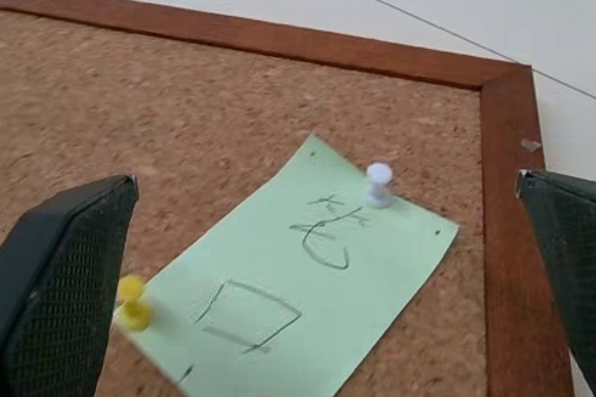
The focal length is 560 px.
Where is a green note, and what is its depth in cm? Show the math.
Location: (301, 298)
Endpoints: (209, 230), (367, 355)
Apparent size = √((367 - 209)² + (355 - 230)²) = 201 px
Actual size ≈ 5.0 cm
Depth = focal length · actual size / apparent size = 560 · 5.0 / 201 = 13.9 cm
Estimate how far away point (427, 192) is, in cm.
15.9
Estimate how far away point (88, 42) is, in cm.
20.2
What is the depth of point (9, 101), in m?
0.178
